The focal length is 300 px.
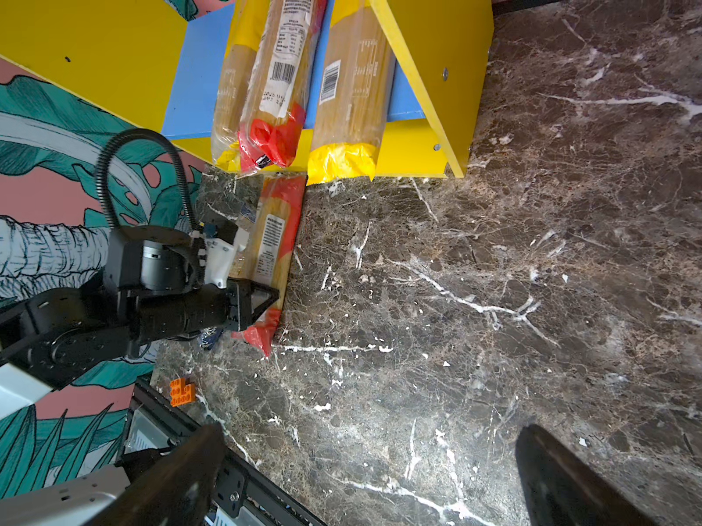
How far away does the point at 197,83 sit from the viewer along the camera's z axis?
0.506m

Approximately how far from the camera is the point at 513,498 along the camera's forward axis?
0.996 ft

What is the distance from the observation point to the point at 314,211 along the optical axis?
522mm

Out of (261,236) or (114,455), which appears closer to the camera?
(261,236)

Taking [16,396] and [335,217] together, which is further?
[335,217]

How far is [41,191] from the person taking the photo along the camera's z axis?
1.826ft

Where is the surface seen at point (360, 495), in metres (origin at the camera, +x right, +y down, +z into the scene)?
(0.014, 0.296, 0.394)

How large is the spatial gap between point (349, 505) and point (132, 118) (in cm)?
64.8

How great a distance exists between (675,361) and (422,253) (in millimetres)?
271

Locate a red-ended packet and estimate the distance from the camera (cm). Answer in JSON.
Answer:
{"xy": [276, 237], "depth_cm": 51.7}

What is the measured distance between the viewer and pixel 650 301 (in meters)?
0.274

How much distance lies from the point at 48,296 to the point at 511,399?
49.4cm

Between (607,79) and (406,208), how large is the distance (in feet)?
0.870

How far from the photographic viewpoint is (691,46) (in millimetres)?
289

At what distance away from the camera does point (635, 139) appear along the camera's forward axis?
0.301 metres

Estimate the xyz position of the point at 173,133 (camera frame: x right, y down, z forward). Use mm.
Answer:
(-299, -203, 523)

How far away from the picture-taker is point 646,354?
269mm

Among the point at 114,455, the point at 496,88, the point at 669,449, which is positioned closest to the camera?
the point at 669,449
